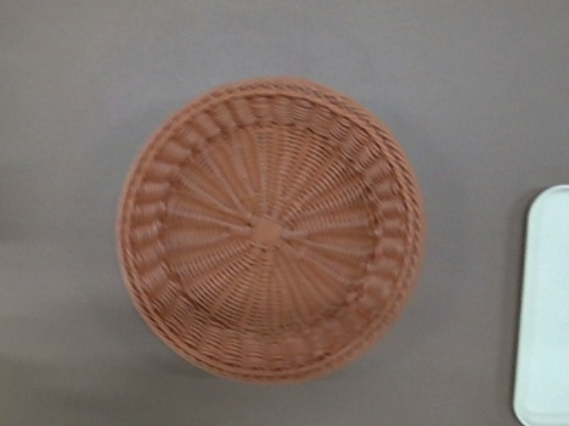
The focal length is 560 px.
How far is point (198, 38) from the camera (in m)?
0.56
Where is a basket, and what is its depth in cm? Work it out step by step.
Position in the image: (273, 211)
Edges: (118, 230), (422, 230)
Apparent size = 422 − 118 = 304 px
Real size ≈ 28.9 cm
Depth = focal length × real size / apparent size = 560 × 28.9 / 304 = 53.2 cm
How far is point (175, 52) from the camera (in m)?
0.56
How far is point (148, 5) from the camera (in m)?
0.56
